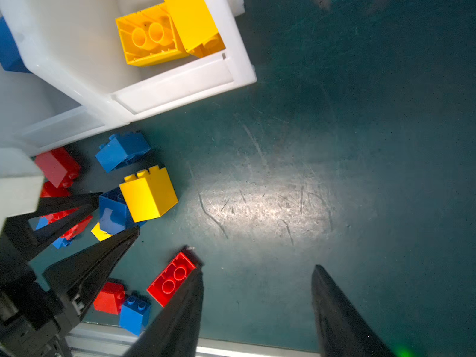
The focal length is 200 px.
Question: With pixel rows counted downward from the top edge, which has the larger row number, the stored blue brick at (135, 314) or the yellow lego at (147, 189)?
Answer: the stored blue brick

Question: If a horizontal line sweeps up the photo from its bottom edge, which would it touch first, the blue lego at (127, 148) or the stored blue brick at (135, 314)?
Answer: the stored blue brick

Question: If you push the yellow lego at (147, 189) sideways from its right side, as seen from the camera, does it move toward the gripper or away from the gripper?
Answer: away from the gripper

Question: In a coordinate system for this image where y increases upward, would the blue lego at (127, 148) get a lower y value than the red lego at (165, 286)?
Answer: no

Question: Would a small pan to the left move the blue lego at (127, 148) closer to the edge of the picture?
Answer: no

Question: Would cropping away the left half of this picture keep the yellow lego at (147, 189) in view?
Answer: no

